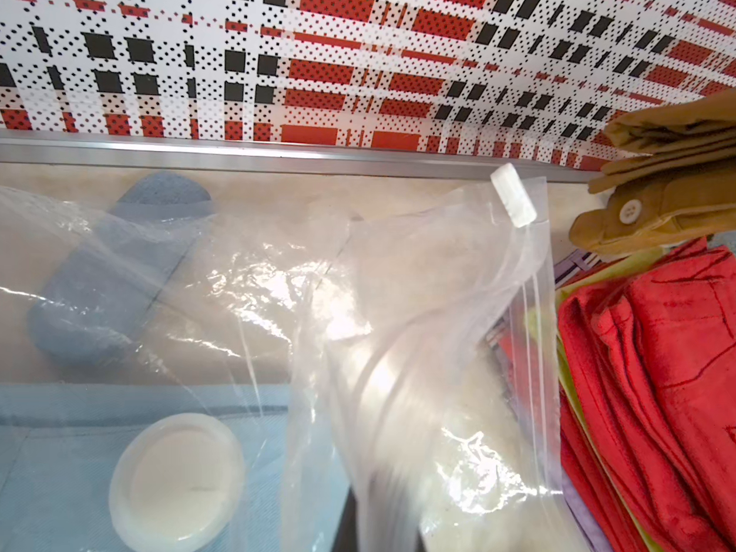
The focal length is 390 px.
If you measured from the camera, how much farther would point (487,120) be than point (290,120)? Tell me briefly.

Depth difference is 82 mm.

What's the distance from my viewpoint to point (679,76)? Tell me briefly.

Maybe 535 mm.

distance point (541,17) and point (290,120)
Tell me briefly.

Approximately 297 mm.

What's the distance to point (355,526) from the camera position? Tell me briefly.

Close to 76 mm.

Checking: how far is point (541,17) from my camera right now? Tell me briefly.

I'd say 423 mm.

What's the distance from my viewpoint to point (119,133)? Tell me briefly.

Depth: 411 mm.

